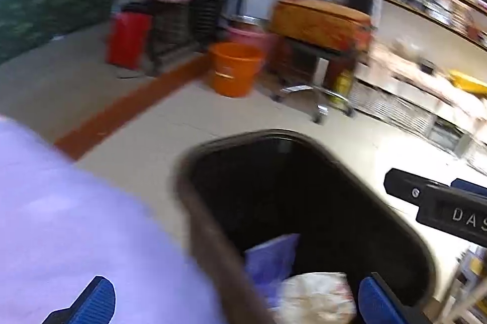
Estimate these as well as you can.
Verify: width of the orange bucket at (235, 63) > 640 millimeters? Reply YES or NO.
NO
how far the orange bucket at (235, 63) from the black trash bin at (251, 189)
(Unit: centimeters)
129.0 centimeters
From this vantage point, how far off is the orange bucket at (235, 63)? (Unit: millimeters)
1528 millimeters
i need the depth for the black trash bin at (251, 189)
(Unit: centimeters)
43.3 centimeters
